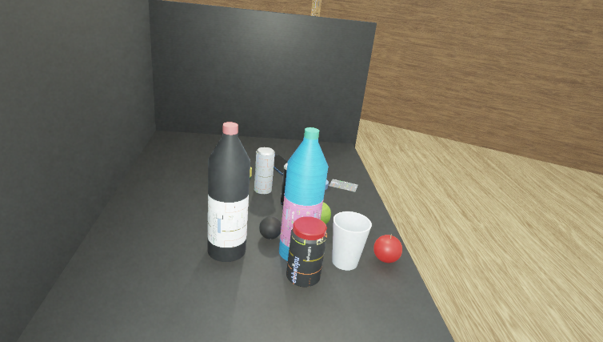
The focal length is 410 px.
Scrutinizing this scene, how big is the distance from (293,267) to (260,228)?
17.5cm

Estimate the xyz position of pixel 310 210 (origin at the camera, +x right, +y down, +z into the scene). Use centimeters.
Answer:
(2.0, 8.5, 88.4)

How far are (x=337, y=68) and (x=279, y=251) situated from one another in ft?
2.706

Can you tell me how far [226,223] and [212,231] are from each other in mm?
44

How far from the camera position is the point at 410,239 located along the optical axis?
2.478m

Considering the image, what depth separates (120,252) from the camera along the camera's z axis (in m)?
0.912

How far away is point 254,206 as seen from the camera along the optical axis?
1151 mm

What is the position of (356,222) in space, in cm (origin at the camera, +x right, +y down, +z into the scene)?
(12.8, 12.0, 95.8)

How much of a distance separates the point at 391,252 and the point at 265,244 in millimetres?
301

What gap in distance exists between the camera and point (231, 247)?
90.8 centimetres

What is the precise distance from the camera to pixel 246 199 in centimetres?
88.5

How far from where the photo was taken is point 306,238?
32.14 inches

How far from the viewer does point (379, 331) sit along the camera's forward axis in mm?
785

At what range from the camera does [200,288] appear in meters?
0.837

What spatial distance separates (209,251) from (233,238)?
73 mm

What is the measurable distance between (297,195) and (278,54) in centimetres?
78.6

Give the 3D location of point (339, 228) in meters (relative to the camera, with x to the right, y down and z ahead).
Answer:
(0.083, 0.126, 0.892)

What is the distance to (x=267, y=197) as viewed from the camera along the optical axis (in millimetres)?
1203
